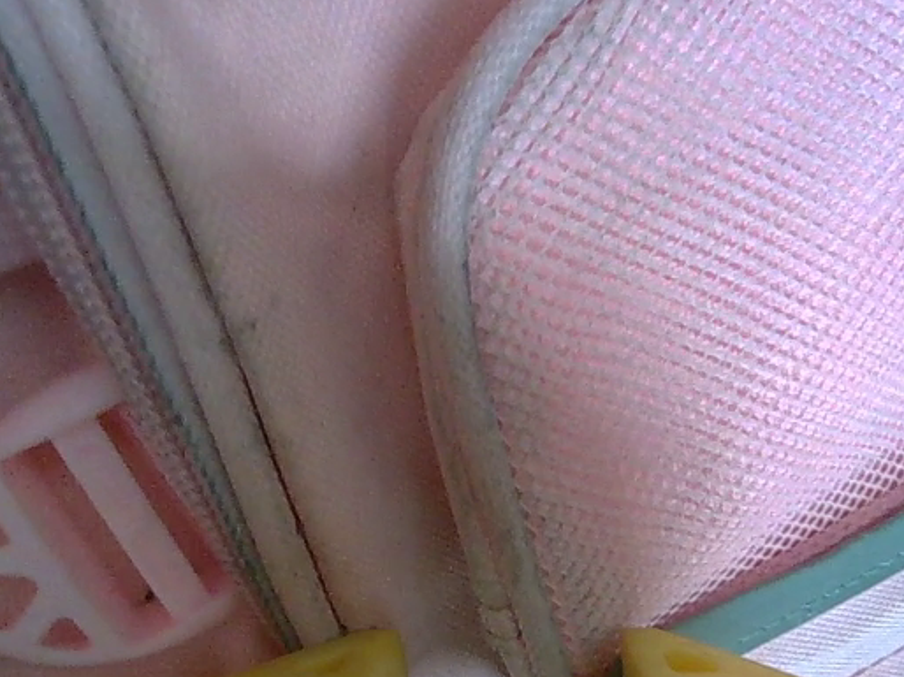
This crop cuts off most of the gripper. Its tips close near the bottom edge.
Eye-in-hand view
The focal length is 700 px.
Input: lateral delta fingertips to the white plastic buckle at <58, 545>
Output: About 53 mm to the left, I think.
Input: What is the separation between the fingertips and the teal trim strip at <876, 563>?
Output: roughly 57 mm
